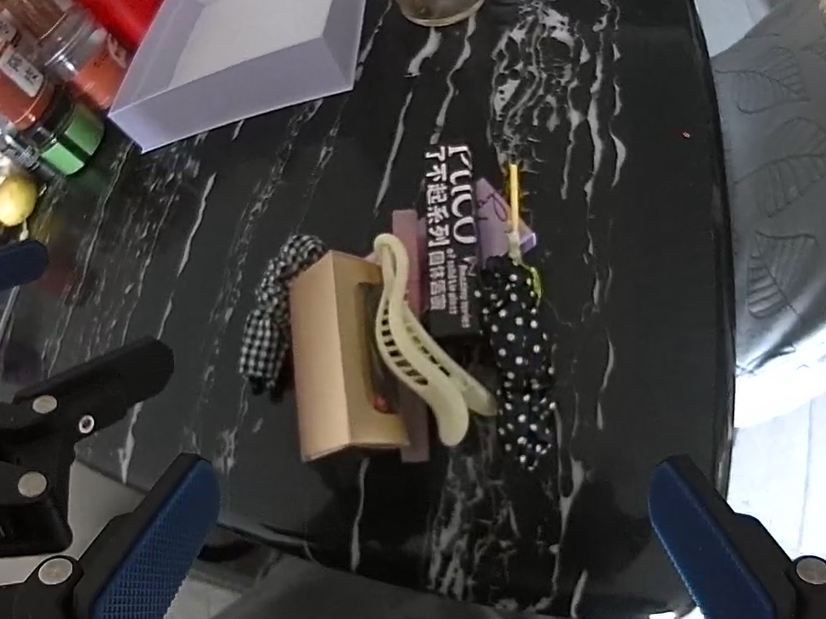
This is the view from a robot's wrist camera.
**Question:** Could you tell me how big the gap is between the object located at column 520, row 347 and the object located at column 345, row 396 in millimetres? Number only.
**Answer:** 44

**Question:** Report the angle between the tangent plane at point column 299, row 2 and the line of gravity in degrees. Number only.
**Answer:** 89

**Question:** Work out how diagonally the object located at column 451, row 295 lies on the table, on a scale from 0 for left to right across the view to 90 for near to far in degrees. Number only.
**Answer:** 89

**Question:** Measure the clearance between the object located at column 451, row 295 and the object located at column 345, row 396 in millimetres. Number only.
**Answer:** 23

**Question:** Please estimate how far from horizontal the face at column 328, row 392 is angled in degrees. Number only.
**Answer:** 28

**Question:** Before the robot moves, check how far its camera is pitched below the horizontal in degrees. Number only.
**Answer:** 63

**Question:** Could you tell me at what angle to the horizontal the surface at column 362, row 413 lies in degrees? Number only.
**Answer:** 56

